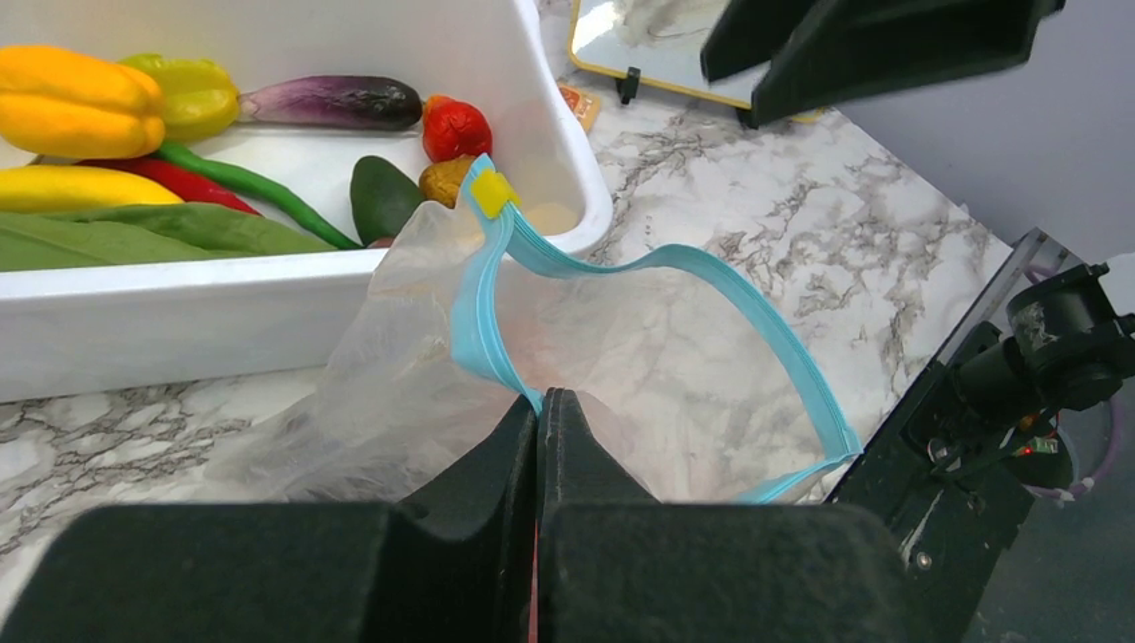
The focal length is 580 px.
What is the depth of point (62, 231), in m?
0.341
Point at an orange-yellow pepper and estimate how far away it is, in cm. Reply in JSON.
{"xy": [80, 103], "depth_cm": 36.3}
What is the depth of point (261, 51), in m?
0.462
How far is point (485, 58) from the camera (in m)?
0.476
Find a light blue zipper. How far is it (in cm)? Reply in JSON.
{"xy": [510, 235], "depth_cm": 16.4}
